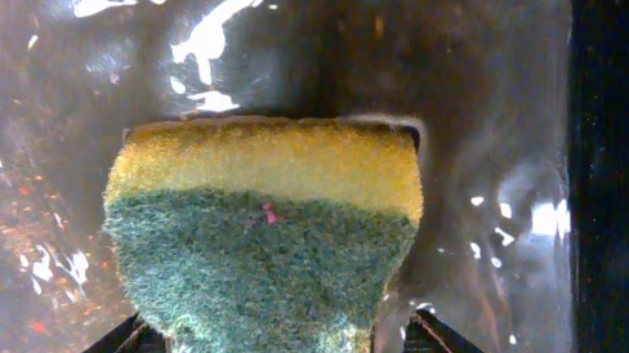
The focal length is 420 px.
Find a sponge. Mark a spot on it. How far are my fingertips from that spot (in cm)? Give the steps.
Where the fingertips would meet: at (281, 330), depth: about 9.5 cm
Sponge: at (264, 209), depth: about 6.6 cm
Ahead = object depth - fingertip depth = 6.6 - 9.5 = -2.9 cm
Right of the fingertips: about -0.3 cm
Down from the fingertips: about -3.0 cm
Distance = sqrt(ahead^2 + right^2 + down^2) = sqrt((-2.9)^2 + (-0.3)^2 + (-3.0)^2) = 4.2 cm
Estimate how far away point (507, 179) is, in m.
0.09
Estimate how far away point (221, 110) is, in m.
0.09
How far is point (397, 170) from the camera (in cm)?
6.9
